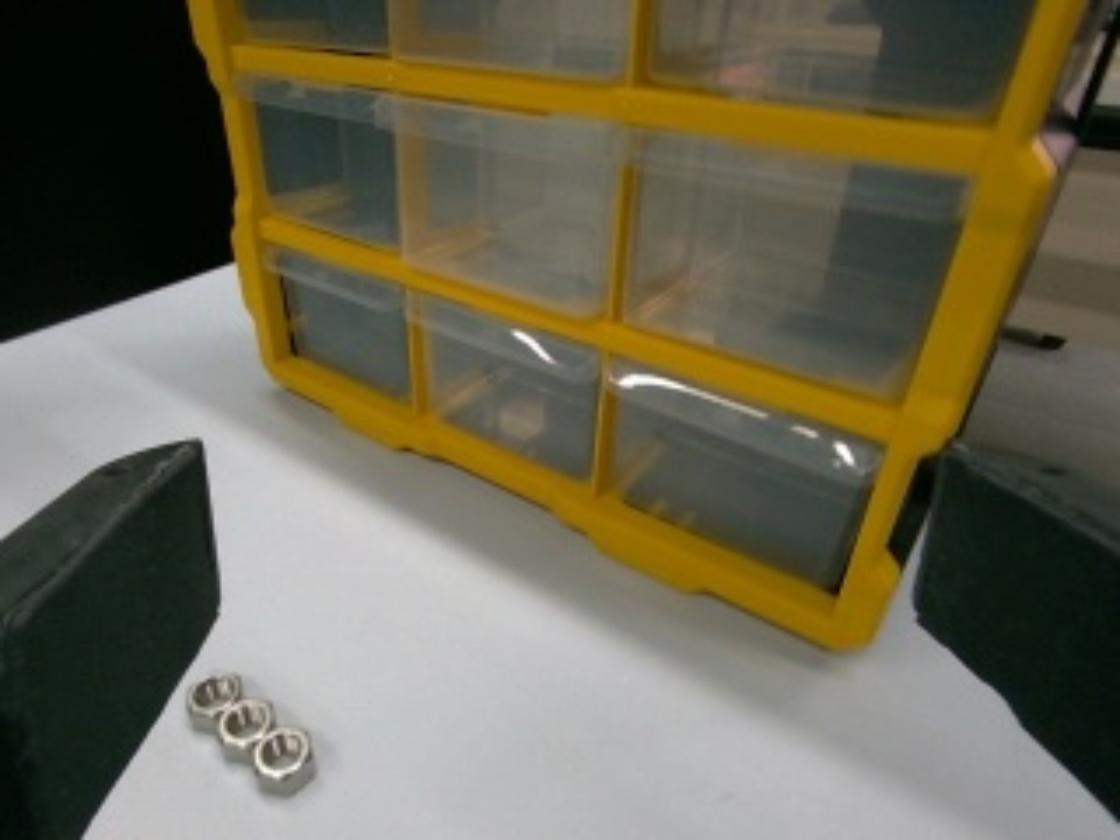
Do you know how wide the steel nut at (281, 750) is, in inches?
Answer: 0.9 inches.
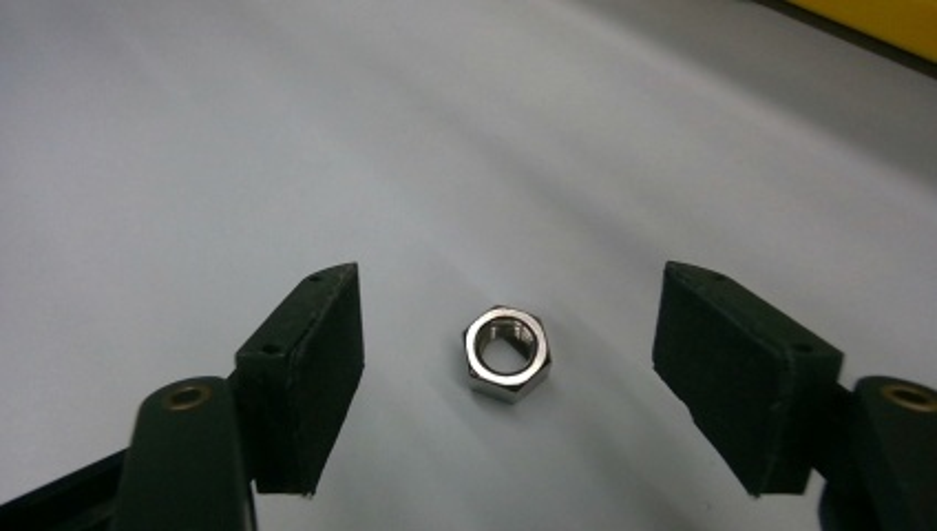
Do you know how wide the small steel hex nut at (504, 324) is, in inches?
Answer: 0.8 inches.
